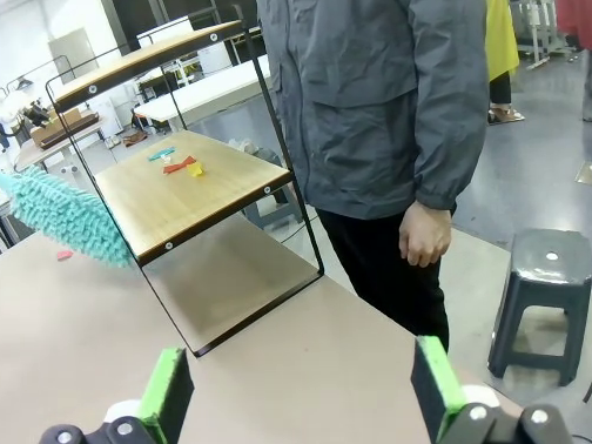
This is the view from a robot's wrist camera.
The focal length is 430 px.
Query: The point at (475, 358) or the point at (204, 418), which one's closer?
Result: point at (204, 418)
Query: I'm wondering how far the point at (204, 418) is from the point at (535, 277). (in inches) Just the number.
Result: 37.6
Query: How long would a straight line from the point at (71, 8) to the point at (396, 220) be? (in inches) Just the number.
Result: 243.1
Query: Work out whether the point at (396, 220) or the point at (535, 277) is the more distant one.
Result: point at (535, 277)
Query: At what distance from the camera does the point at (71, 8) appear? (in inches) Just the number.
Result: 193.0
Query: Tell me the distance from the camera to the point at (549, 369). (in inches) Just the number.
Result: 41.8
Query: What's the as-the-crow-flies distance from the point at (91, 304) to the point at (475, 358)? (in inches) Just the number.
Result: 47.3
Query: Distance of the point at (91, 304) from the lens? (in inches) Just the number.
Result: 26.3
